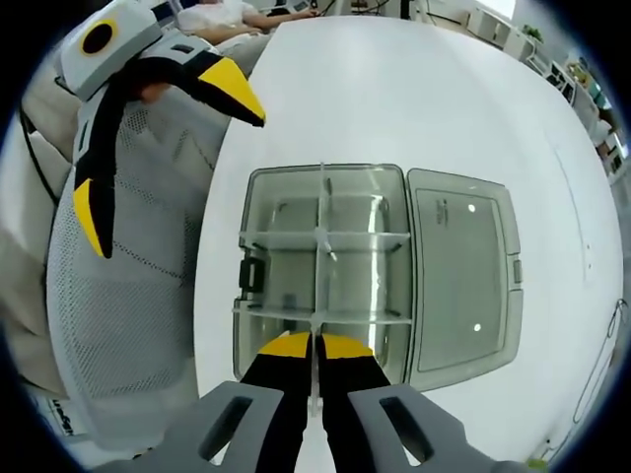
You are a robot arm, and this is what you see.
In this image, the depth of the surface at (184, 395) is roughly 0.155 meters.
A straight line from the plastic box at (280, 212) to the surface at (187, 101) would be 0.200 meters long.
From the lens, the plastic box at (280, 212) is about 0.190 meters away.
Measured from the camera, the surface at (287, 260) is 0.178 meters away.
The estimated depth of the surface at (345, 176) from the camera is 0.153 meters.
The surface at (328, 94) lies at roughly 0.225 meters from the camera.
